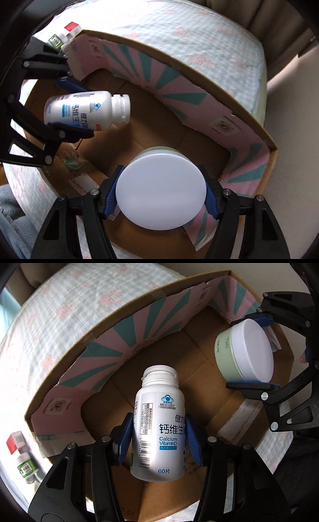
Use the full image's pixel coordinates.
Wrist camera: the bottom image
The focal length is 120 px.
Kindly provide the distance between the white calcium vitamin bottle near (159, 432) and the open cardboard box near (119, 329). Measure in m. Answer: 0.089 metres
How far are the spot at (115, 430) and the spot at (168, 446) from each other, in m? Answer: 0.044 metres
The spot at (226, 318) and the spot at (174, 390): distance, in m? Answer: 0.181 metres
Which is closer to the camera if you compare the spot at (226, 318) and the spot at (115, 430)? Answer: the spot at (115, 430)
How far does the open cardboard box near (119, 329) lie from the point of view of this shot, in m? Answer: 0.092 metres
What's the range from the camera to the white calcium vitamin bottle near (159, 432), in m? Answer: 0.088 metres
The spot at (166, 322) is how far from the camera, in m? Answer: 0.135 metres
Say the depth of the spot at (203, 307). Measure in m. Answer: 0.175 metres
